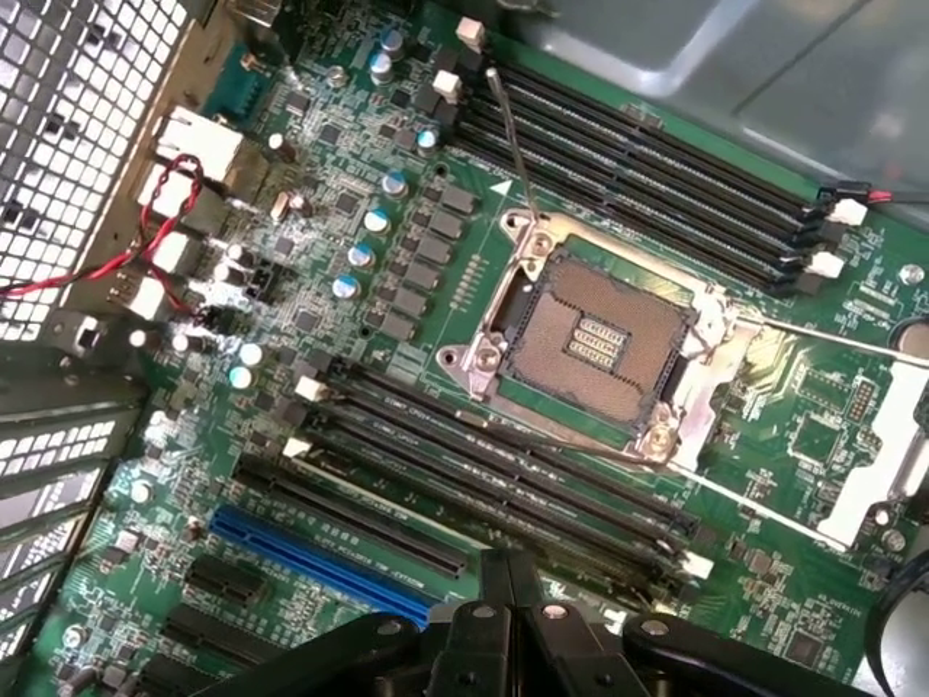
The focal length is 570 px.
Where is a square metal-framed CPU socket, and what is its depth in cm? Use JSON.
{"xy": [598, 341], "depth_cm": 21.4}
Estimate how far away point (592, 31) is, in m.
0.200
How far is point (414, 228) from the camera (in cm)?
21.3
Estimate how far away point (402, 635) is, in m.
0.095
